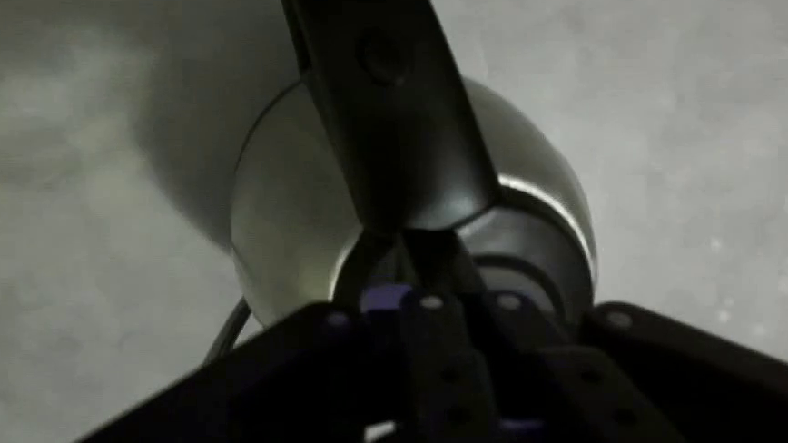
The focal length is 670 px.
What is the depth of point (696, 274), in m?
0.45
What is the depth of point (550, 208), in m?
0.20
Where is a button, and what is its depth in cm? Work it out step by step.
Position in the image: (379, 54)
Edges: (363, 35), (401, 82)
Span in the image = √((401 − 363)² + (82 − 35)²) = 60 px
Physical span ≈ 1.6 cm
Distance = focal length × physical span ÷ span in the image = 670 × 1.6 ÷ 60 = 17.9 cm
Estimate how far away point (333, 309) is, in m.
0.12
